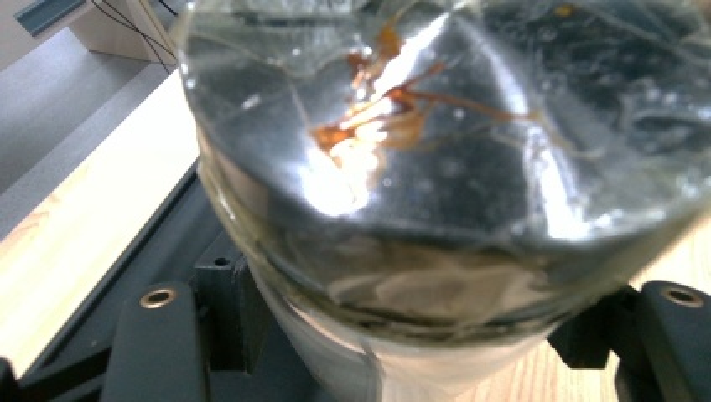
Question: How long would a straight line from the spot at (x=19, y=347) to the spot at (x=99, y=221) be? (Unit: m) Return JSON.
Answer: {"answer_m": 0.095}

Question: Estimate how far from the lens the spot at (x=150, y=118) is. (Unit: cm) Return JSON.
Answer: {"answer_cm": 35.5}

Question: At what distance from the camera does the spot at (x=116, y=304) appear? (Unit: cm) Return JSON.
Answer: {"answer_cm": 23.6}

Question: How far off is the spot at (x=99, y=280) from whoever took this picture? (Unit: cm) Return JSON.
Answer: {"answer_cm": 24.3}

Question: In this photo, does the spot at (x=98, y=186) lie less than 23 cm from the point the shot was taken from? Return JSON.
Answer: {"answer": false}

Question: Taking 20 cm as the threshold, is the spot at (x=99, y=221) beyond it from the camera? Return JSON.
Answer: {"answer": true}

